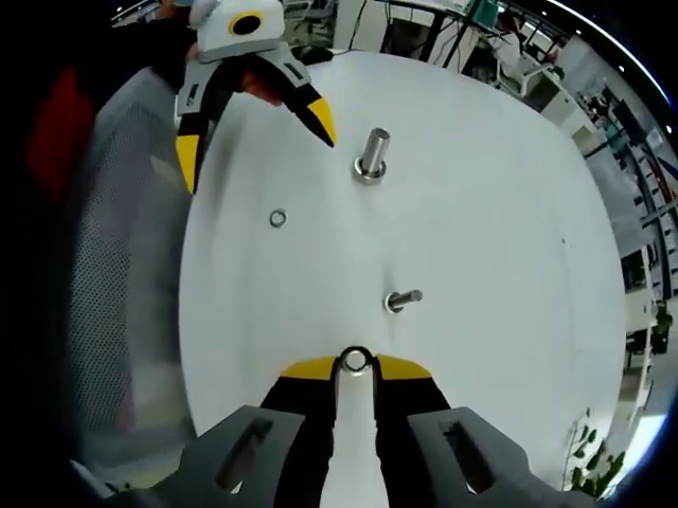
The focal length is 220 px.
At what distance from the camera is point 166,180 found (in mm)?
210

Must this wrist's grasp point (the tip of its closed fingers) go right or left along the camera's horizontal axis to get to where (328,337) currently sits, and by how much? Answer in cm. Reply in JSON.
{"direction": "left", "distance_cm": 2.0}

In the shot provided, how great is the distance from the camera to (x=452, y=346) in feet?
0.671

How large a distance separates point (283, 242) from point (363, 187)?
10.6 cm

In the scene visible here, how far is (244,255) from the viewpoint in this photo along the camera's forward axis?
0.674 feet

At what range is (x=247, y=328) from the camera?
0.188 m

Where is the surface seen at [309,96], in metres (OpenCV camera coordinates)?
(-0.035, -0.153, 0.170)

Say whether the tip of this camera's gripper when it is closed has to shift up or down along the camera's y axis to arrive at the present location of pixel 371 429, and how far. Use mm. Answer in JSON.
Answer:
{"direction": "down", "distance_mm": 105}

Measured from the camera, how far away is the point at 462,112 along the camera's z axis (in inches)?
12.49

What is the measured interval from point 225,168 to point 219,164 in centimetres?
1.3

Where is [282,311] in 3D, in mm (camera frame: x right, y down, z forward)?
(-59, 48, 196)

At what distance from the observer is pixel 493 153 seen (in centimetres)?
29.5

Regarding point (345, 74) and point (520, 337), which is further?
point (345, 74)

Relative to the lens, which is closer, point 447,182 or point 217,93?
point 217,93

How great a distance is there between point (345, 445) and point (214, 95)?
0.351m

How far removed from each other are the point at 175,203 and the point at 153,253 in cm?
6.9

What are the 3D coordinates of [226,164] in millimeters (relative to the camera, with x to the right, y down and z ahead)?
(-148, -117, 231)

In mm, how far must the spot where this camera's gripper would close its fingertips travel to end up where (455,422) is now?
82

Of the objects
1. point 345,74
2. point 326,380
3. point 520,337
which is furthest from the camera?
point 345,74

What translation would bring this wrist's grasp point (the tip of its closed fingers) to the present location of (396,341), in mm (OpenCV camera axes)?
(44, 16, 75)

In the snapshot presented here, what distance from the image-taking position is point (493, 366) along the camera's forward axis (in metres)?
0.202

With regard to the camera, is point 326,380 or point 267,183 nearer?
point 326,380

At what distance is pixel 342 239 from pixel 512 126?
0.498 m

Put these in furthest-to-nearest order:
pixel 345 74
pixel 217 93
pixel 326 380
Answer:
pixel 345 74 → pixel 217 93 → pixel 326 380

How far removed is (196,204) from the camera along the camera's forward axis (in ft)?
0.700

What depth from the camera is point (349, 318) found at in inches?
7.94

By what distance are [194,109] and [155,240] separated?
162 millimetres
